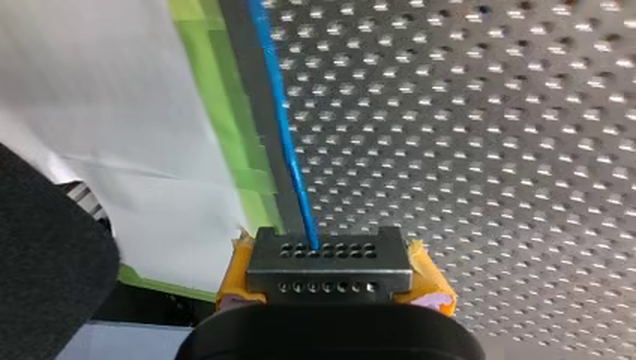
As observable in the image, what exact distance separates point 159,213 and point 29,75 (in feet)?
0.61

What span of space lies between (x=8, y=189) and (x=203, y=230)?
0.25 metres

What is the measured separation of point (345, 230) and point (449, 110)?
152 mm

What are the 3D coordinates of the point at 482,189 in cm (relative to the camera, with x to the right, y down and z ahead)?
(11.1, -0.2, 30.9)

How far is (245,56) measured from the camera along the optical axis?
0.31 metres

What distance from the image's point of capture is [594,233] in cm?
29.6

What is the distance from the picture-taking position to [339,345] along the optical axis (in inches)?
2.99

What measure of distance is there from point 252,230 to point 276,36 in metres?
0.21

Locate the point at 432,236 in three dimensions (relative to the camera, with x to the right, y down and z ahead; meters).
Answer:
(0.089, 0.034, 0.356)

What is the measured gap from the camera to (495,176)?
297 mm

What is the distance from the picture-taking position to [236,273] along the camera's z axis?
118mm

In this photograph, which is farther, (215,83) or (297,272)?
(215,83)

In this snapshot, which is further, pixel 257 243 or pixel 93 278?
pixel 93 278

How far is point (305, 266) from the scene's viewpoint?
11.4cm

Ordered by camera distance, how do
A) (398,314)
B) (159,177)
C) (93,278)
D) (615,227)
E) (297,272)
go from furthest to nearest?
(93,278) > (159,177) > (615,227) > (297,272) > (398,314)

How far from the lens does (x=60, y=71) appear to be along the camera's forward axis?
41.9 centimetres

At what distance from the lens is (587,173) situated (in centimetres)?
27.1

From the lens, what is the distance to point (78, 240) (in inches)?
22.90

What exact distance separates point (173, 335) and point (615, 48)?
0.56 m

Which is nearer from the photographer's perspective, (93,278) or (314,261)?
(314,261)

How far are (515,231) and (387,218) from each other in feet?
0.31

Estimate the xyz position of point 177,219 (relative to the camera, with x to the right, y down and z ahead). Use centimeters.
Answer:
(-15.7, 3.0, 50.0)

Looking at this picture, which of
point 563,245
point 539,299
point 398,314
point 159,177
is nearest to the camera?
point 398,314
